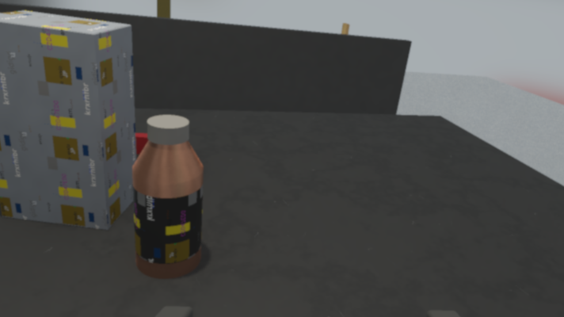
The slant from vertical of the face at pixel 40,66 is 0°.
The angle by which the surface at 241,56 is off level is 90°.
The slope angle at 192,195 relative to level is 90°.
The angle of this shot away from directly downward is 66°.
